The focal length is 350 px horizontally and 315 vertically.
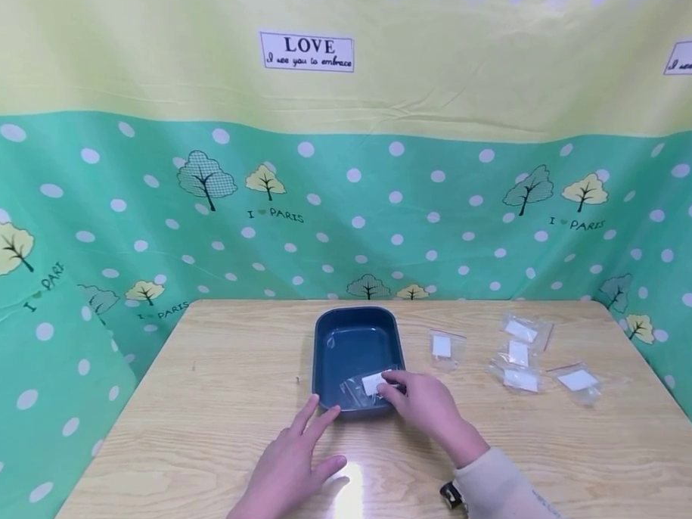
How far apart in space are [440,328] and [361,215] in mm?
324

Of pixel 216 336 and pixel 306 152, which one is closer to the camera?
pixel 306 152

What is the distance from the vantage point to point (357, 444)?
577mm

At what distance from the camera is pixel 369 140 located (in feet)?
1.960

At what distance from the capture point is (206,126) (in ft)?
1.992

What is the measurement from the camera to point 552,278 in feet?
2.523

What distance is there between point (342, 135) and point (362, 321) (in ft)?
1.323

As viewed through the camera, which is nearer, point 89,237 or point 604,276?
point 89,237

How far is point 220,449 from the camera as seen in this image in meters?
0.590

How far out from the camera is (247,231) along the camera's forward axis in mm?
738

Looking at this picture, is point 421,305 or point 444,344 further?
point 421,305

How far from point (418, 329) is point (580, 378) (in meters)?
0.321

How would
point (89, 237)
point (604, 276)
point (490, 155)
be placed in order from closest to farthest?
point (490, 155) → point (89, 237) → point (604, 276)

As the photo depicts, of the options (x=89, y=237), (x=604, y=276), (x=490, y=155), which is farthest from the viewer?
(x=604, y=276)

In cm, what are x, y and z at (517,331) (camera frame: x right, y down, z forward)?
(37.3, 17.2, 73.4)

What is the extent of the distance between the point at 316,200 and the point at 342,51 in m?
0.263

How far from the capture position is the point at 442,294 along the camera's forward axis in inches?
32.41

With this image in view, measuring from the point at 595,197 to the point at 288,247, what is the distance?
617mm

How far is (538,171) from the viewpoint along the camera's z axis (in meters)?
0.627

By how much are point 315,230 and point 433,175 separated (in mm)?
258

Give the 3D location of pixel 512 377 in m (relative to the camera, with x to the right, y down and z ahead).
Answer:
(0.312, 0.246, 0.634)

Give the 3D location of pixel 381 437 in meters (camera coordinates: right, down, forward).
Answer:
(0.060, 0.329, 0.581)

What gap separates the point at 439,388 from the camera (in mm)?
530
